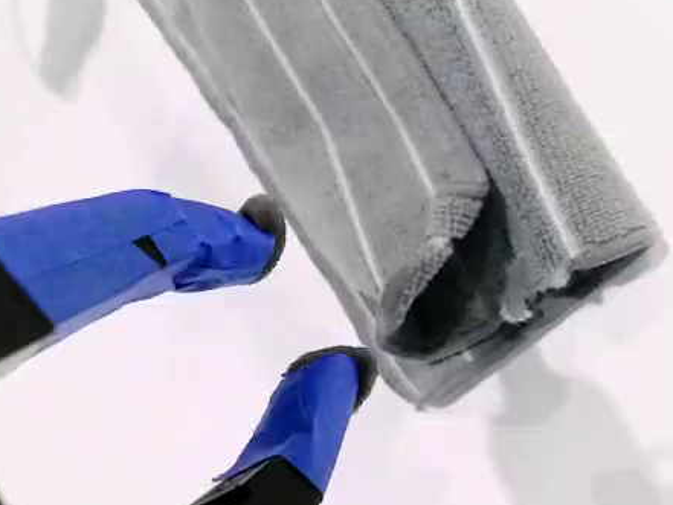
Of the spot at pixel (x=592, y=58) and the spot at pixel (x=151, y=51), the more distant from the viewpoint is the spot at pixel (x=151, y=51).
When the spot at pixel (x=609, y=417) and the spot at pixel (x=48, y=498) are compared by distance to the camera, the closer is the spot at pixel (x=609, y=417).
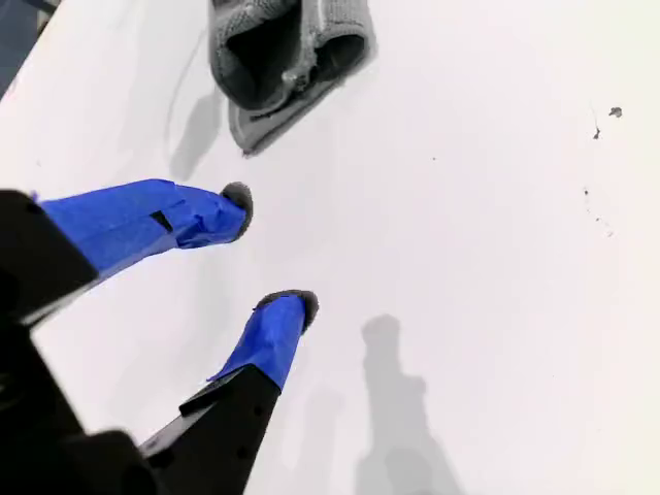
Of the towel at (x=290, y=57) and the spot at pixel (x=628, y=155), the more distant from the viewpoint is the towel at (x=290, y=57).
When the spot at pixel (x=503, y=449) and the spot at pixel (x=22, y=154) are compared by distance to the camera, the closer is the spot at pixel (x=503, y=449).
